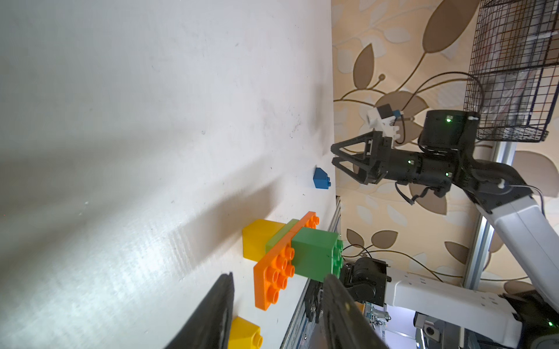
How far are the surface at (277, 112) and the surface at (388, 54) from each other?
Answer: 476 mm
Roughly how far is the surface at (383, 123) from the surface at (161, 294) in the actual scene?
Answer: 432 mm
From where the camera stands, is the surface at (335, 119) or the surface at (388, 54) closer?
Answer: the surface at (388, 54)
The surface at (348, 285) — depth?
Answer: 422 mm
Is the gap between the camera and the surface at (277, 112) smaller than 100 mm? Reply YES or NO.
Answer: NO
